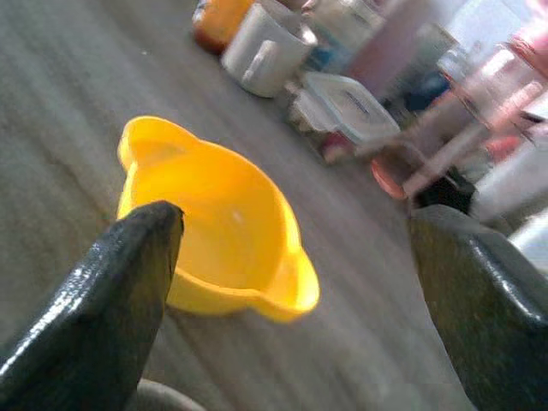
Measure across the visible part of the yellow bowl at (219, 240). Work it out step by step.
Physical size ≈ 12.4 cm
Edges: (146, 115), (264, 315)
Size in the image = √((264 - 146)² + (315 - 115)²) = 232 px
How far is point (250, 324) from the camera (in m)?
0.221
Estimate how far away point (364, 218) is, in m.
0.381
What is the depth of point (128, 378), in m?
0.068
